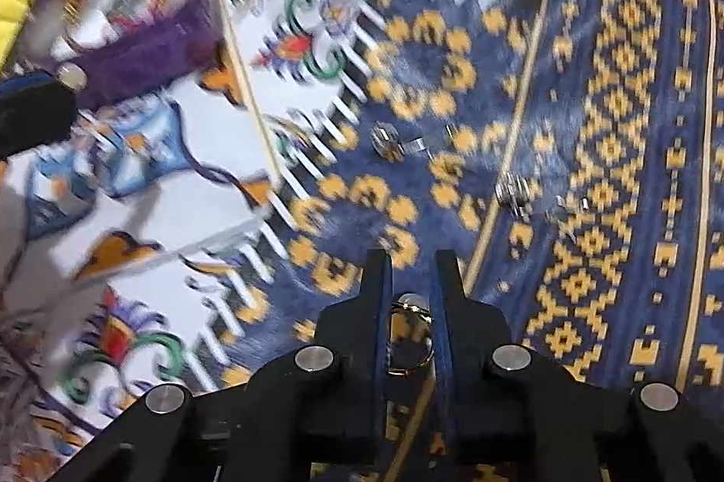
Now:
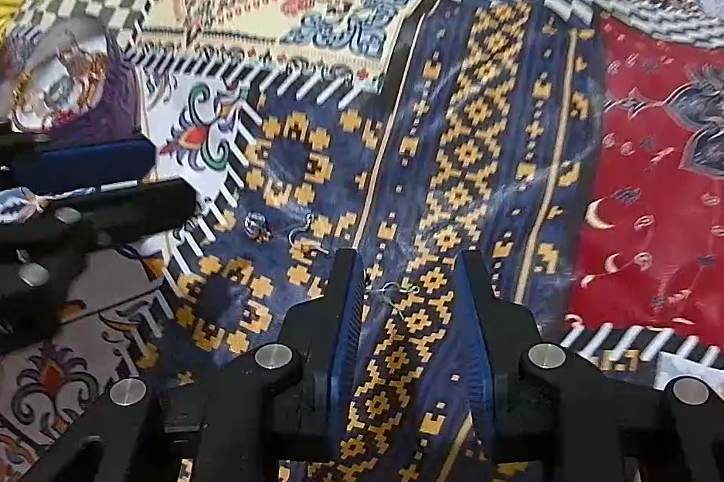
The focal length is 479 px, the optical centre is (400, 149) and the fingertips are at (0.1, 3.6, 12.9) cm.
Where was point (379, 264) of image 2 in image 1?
[538, 181]
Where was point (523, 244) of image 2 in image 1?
[698, 151]
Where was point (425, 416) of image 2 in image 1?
[634, 344]
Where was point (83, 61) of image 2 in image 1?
out of view
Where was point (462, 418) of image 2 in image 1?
[680, 339]
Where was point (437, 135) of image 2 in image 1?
[592, 37]
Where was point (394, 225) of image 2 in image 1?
[551, 136]
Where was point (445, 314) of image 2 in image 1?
[625, 232]
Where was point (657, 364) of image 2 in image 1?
out of view
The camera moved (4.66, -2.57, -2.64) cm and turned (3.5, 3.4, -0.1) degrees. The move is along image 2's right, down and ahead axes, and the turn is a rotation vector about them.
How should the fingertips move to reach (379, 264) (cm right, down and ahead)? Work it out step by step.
Same point in image 1: (538, 181)
Lens distortion: small
With the camera's turn undone = (538, 181) rotated by (-3.5, -3.4, 0.1) degrees = (508, 210)
Shift in x = 508 - 379 = 129 px
Pixels from centre = 508 - 400 = 108 px
Depth = (focal length * move right - pixels from centre * move ahead) / shift = (479 * 4.66 - 108 * (-2.64)) / 129 = (2232.14 - (-285.12)) / 129 = 2517.26 / 129 = 19.5 cm
Right of the camera = (x - centre x) * depth / focal length = (379 - 400) * 19.5 / 479 = -0.9 cm
Down from the camera = (y - centre y) * depth / focal length = (264 - 149) * 19.5 / 479 = 4.7 cm
Offset = (right, down, depth) - fingertips = (-0.9, 4.7, 19.5) - (0.1, 3.6, 12.9) = (-1.0, 1.1, 6.6) cm
Is that point where the fingertips would close? no
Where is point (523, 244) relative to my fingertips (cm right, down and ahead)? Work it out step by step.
Same point in image 1: (698, 151)
Lens distortion: too large to triangulate
Estimated depth ≈ 17.1 cm
Right of the camera ≈ 4.5 cm
Down from the camera ≈ 3.5 cm
Offset = (right, down, depth) - fingertips = (4.5, 3.5, 17.1) - (0.1, 3.6, 12.9) = (4.4, -0.1, 4.2) cm
Is that point where the fingertips would close? no
